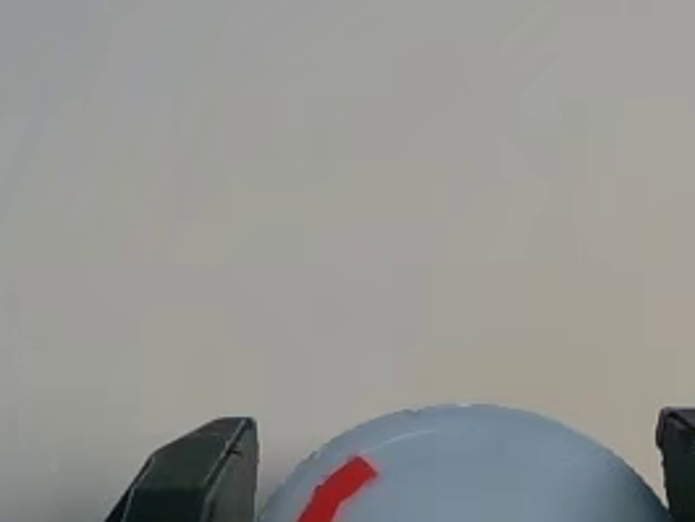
which farther the spot at pixel (x=573, y=497) vs the spot at pixel (x=82, y=6) = the spot at pixel (x=82, y=6)
the spot at pixel (x=528, y=363) depth from viewpoint = 21.5 cm
depth separation the spot at pixel (x=691, y=520) to the spot at pixel (x=423, y=177) = 14.9 cm
the spot at pixel (x=182, y=386) range from camera = 21.3 cm
